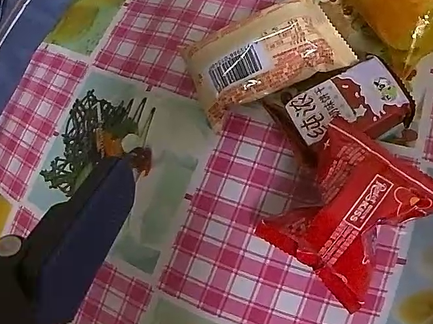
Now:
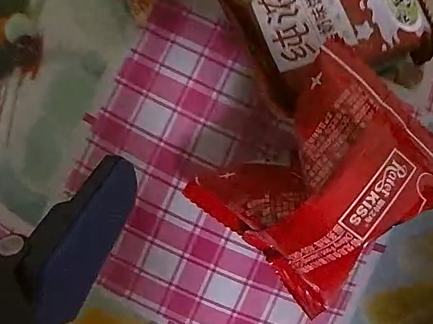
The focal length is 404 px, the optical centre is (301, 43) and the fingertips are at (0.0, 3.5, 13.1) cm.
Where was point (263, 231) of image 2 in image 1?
[302, 239]
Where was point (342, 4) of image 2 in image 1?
[344, 97]
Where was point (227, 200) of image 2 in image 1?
[280, 226]
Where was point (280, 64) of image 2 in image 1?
[307, 140]
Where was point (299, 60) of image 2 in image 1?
[319, 136]
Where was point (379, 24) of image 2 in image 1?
[370, 104]
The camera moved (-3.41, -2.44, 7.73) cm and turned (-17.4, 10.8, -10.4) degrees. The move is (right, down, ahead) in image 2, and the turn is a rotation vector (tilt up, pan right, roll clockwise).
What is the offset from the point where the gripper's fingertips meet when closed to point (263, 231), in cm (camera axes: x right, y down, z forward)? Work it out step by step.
In image 1: (302, 239)
Lens distortion: large, but it has little effect on this depth
With the camera's turn undone = (302, 239) rotated by (17.4, -10.8, 10.4) degrees = (206, 97)
Shift in y = 97 − 231 = -134 px
Pixels from centre = 97 − 43 = 54 px
Depth = (focal length × move down − pixels from centre × move ahead) ÷ shift = (404 × (-2.44) − 54 × 7.73) ÷ (-134) = (-985.76 − 417.42) ÷ (-134) = -1403.18 ÷ (-134) = 10.5 cm
Right of the camera ≈ -1.1 cm
Down from the camera ≈ 5.4 cm
From the fingertips = (right, down, depth) − fingertips = (-1.1, 5.4, 10.5) − (0.0, 3.5, 13.1) = (-1.1, 1.9, -2.6) cm
Would the fingertips close on that exact spot? maybe
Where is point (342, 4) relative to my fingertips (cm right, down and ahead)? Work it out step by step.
In image 1: (344, 97)
Lens distortion: small
With the camera's turn undone = (344, 97) rotated by (17.4, -10.8, 10.4) degrees = (268, -26)
Shift in x = 268 − 342 = -74 px
Pixels from centre = 268 − 301 = -33 px
Depth = (focal length × move right − pixels from centre × move ahead) ÷ shift = (404 × (-3.41) − (-33) × 7.73) ÷ (-74) = (-1377.64 − (-255.09)) ÷ (-74) = -1122.55 ÷ (-74) = 15.2 cm
Right of the camera = (x − centre x) × depth ÷ focal length = (342 − 301) × 15.2 ÷ 404 = 1.5 cm
Down from the camera = (y − centre y) × depth ÷ focal length = (4 − 43) × 15.2 ÷ 404 = -1.5 cm
From the fingertips = (right, down, depth) − fingertips = (1.5, -1.5, 15.2) − (0.0, 3.5, 13.1) = (1.5, -5.0, 2.1) cm
Would the fingertips close on that exact spot? no
